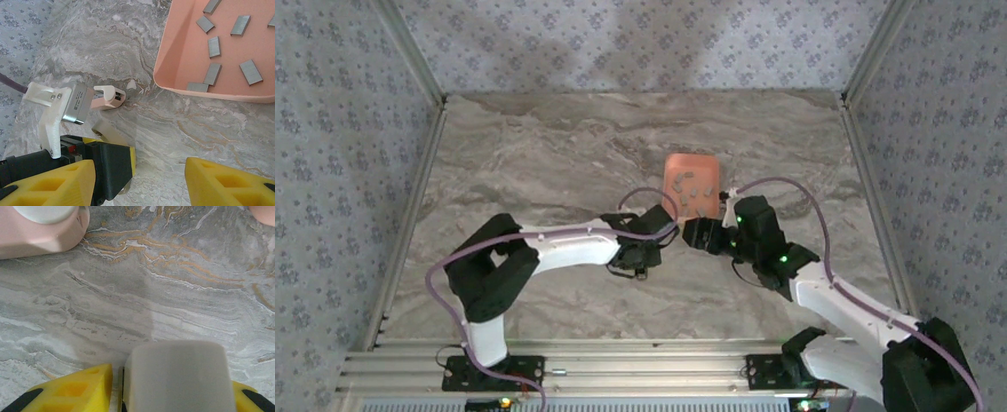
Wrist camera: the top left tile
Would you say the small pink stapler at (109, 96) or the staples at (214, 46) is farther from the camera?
Of the two, the small pink stapler at (109, 96) and the staples at (214, 46), the farther is the small pink stapler.

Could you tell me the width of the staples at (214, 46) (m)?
In reality, the staples at (214, 46) is 0.012 m wide.

